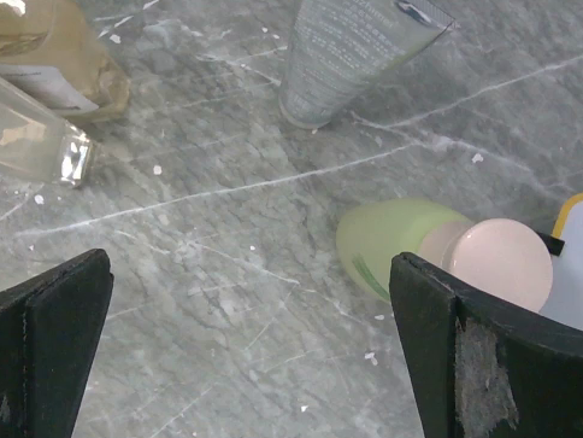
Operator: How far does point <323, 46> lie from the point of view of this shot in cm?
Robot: 25.6 centimetres
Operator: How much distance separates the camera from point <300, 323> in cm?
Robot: 38.5 centimetres
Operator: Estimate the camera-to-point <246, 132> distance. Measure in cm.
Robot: 38.3 centimetres
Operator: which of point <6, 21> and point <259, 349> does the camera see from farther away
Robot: point <259, 349>
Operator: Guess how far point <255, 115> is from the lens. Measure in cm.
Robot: 38.4 centimetres
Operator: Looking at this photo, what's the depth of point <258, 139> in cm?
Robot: 38.4 centimetres
